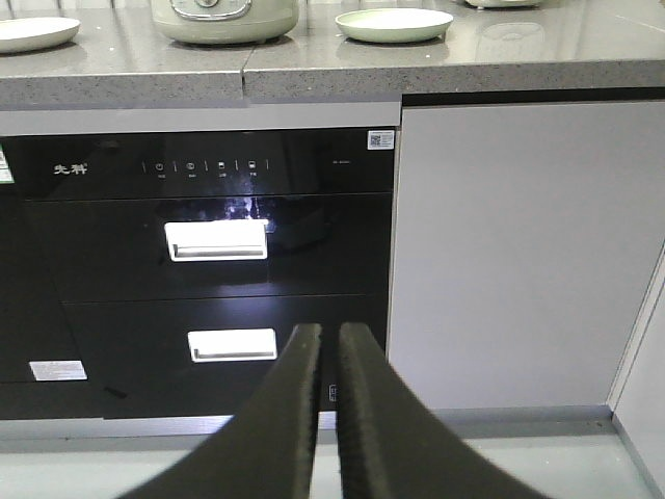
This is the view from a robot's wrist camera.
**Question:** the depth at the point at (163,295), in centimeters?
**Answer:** About 92.4 cm from the camera.

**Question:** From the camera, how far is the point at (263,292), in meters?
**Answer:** Roughly 0.926 m from the viewpoint.

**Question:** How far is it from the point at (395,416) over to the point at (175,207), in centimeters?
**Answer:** Best guess: 79.7 cm.

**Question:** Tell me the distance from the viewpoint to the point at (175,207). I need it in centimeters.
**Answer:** The camera is 82.9 cm from the point at (175,207).

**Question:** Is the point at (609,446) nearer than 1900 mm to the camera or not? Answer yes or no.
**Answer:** Yes

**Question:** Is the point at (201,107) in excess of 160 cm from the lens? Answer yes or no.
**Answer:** No

